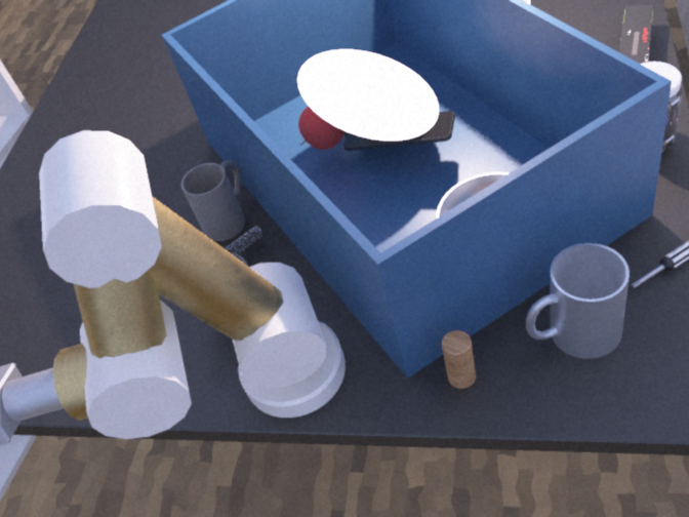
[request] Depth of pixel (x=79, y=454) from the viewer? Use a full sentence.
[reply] In this image, the depth of pixel (x=79, y=454) is roughly 181 centimeters.
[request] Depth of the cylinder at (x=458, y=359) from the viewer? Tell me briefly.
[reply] The camera depth at the cylinder at (x=458, y=359) is 88 centimeters.
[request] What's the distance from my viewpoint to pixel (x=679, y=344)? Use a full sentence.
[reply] Relative to the camera, pixel (x=679, y=344) sits at a depth of 91 centimeters.
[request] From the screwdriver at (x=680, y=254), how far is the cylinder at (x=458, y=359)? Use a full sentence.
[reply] The real-world distance between the screwdriver at (x=680, y=254) and the cylinder at (x=458, y=359) is approximately 32 centimeters.
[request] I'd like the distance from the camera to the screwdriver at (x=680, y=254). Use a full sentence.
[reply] From the look of it, the screwdriver at (x=680, y=254) is 97 centimeters from the camera.
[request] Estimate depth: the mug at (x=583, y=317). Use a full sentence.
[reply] The distance from the camera to the mug at (x=583, y=317) comes out to 86 centimeters.
